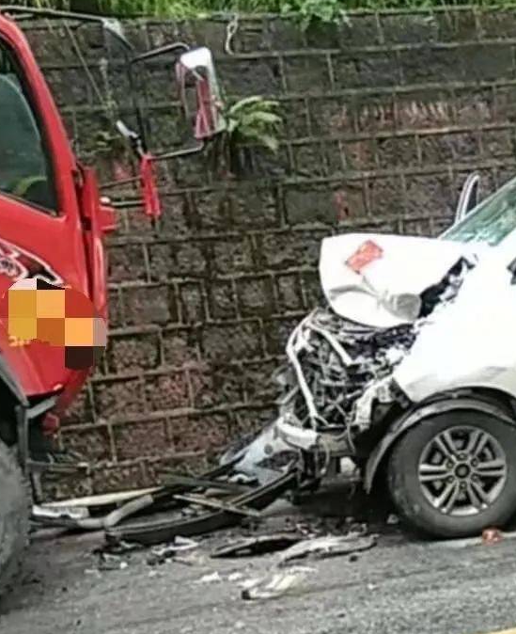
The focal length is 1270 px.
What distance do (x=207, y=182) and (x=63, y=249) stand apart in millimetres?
2913

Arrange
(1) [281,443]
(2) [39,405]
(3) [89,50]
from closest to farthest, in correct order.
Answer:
1. (2) [39,405]
2. (1) [281,443]
3. (3) [89,50]

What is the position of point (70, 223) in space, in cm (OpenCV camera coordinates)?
(-80, -40, 540)

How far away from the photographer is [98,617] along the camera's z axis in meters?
5.12

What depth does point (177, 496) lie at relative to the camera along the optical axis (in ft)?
22.3

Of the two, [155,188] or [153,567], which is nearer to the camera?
[153,567]

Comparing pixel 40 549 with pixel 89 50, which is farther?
pixel 89 50

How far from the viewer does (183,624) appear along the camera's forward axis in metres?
4.91

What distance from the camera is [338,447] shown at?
5968mm

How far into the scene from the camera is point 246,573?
5.62 metres

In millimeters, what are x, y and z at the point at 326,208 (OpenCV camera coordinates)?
(454, -718, 8350)

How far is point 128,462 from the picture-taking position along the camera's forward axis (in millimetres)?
7787

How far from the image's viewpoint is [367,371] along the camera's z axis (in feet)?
19.6

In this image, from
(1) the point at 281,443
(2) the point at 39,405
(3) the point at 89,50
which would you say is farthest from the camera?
(3) the point at 89,50

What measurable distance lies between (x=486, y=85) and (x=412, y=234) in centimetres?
123

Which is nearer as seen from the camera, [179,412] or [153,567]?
[153,567]

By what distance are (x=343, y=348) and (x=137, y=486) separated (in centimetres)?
223

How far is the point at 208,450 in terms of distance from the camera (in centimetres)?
800

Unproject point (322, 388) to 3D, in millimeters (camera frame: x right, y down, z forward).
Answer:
(312, 346, 6101)

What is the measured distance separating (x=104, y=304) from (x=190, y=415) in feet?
7.79

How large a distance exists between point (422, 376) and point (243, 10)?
383cm

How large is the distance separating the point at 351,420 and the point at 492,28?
4039 mm

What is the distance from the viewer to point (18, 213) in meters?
5.19
